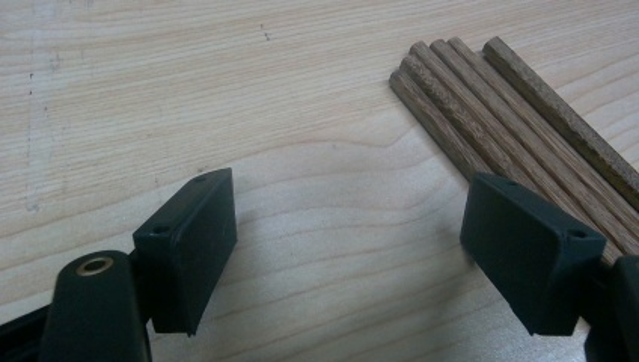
Operator: Check whether the distance from the camera to the spot at pixel (629, 239) is below 0.05 m. True or false?
Robot: False.
Operator: How much distance separates the camera from the chopsticks near (483, 128)? Measure in m. Use a full sentence.
Robot: The picture puts the chopsticks near (483, 128) at a depth of 0.118 m.
Operator: Say the depth of the spot at pixel (97, 91). Measure in m. Use a full sentence.
Robot: As far as I can tell, the spot at pixel (97, 91) is 0.131 m from the camera.
Operator: Let me know the depth of the spot at pixel (131, 74). Measure in m. Use a full sentence.
Robot: The scene depth at the spot at pixel (131, 74) is 0.135 m.
Operator: Does the spot at pixel (228, 166) fall at a range of less than 0.19 m from the camera? True or false?
Robot: True.
